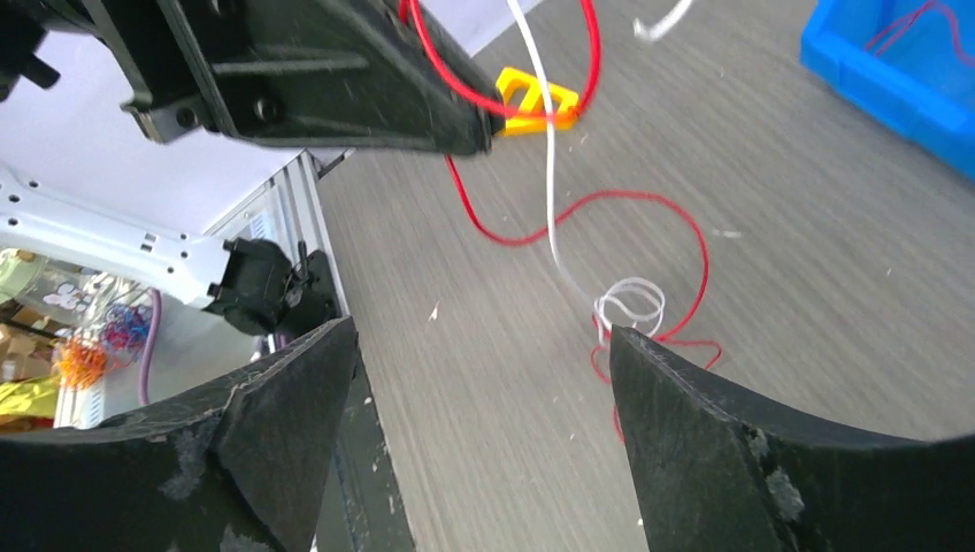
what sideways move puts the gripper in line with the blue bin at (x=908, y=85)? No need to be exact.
Seen from the wrist camera, the blue bin at (x=908, y=85) is offset from the fingertips by 294 millimeters right.
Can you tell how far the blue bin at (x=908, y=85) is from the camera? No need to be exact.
Relative to the camera, the blue bin at (x=908, y=85) sits at a depth of 343 millimeters.
